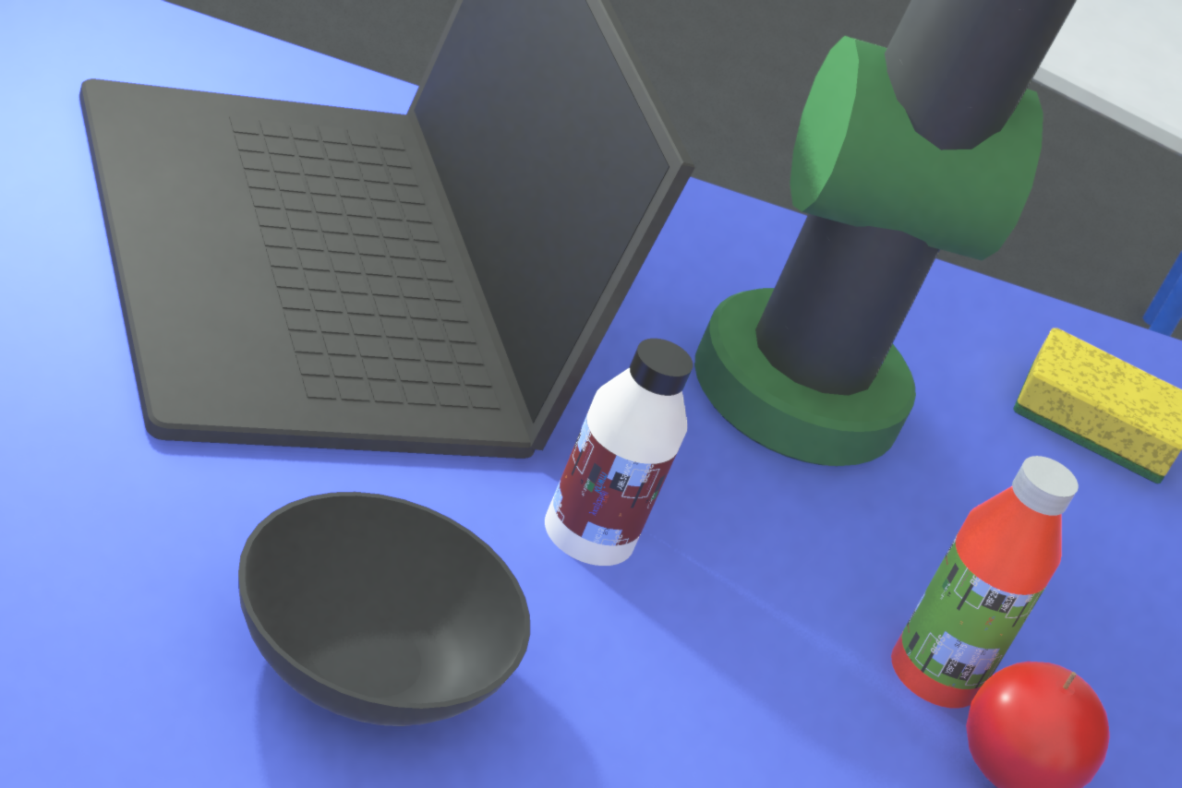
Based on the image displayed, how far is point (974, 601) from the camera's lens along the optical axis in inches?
46.08

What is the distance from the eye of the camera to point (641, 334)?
1.39m

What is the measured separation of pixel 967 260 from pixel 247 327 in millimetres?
2209

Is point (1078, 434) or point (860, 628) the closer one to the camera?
point (860, 628)

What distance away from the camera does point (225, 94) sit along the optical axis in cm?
142.8

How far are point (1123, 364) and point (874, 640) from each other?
344 millimetres

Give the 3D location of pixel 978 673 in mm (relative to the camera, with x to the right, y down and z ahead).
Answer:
(203, 147, 1199)

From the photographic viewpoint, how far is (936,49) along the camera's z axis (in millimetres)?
1203

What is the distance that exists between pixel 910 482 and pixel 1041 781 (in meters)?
0.26

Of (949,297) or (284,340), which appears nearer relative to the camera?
(284,340)

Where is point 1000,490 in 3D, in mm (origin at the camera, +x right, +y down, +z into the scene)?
(248, 58, 1384)

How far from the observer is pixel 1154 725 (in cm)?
125.7

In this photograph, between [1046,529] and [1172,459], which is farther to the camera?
[1172,459]

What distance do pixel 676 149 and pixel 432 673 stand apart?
29.0cm

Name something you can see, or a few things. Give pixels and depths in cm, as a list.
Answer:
- bowl (381,607): 112.9 cm
- bottle (985,587): 116.4 cm

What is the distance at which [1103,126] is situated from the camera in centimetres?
382.0

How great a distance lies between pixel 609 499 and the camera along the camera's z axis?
3.885 feet

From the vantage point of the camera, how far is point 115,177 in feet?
4.34
